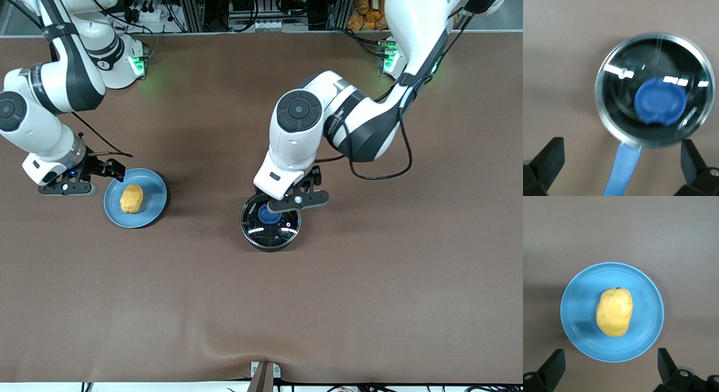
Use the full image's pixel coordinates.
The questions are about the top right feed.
Is it an upward or downward move in the gripper's image to point at the blue knob at column 660, row 103?
1) up
2) down
1) up
Forward gap along the tool axis between gripper tips and the blue knob at column 660, row 103?
1) 7.7cm
2) 3.8cm
3) 1.0cm
4) 1.9cm
1) 7.7cm
How far must I translate sideways so my jaws align with the blue knob at column 660, row 103?
1) right 4.0cm
2) left 4.0cm
1) right 4.0cm
